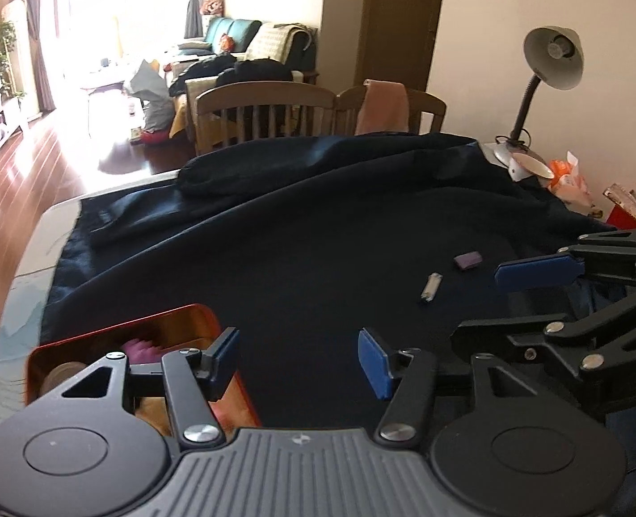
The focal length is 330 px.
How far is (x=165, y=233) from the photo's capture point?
1.383ft

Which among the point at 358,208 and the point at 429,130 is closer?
the point at 358,208

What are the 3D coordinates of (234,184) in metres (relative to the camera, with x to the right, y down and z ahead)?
(-0.122, -0.109, 0.477)

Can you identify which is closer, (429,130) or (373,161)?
(373,161)

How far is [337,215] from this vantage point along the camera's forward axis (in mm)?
464

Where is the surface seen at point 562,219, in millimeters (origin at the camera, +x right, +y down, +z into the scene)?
(421, -65, 462)

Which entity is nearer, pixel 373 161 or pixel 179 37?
pixel 373 161

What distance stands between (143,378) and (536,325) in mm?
139

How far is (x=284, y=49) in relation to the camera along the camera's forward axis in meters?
1.796

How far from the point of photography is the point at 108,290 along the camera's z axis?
315mm

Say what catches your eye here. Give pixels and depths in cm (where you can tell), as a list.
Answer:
- red tin box (233,399)
- purple block (468,261): 42.6 cm
- desk lamp (550,60): 47.5 cm
- dark blue cloth (304,225): 43.9 cm
- small metal clip (431,287): 38.7 cm

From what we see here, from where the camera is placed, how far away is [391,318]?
0.360 metres

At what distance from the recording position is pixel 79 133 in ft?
8.322

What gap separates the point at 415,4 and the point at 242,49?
1475 millimetres

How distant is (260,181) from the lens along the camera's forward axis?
48.3 centimetres

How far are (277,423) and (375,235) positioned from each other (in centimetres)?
28.5

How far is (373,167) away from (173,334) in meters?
0.373

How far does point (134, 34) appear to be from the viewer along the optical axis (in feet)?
10.314
